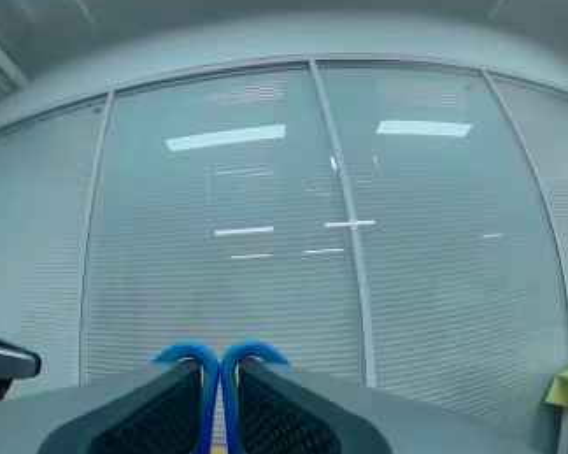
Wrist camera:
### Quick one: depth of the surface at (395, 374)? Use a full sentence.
The range from the camera to the surface at (395, 374) is 861 millimeters.

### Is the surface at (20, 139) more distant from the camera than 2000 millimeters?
no

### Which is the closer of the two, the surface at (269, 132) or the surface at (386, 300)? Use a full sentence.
Comparing the surface at (269, 132) and the surface at (386, 300), the smaller distance from the camera belongs to the surface at (386, 300).

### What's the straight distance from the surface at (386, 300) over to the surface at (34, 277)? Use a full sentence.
The vector from the surface at (386, 300) to the surface at (34, 277) has a length of 1483 millimeters.

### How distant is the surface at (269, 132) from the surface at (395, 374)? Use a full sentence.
The estimated distance from the surface at (269, 132) to the surface at (395, 374) is 1068 millimeters.

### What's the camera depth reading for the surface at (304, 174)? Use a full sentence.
Relative to the camera, the surface at (304, 174) sits at a depth of 1082 millimeters.

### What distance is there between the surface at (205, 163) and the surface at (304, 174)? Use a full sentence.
Going straight from the surface at (205, 163) to the surface at (304, 174) covers 413 millimeters.

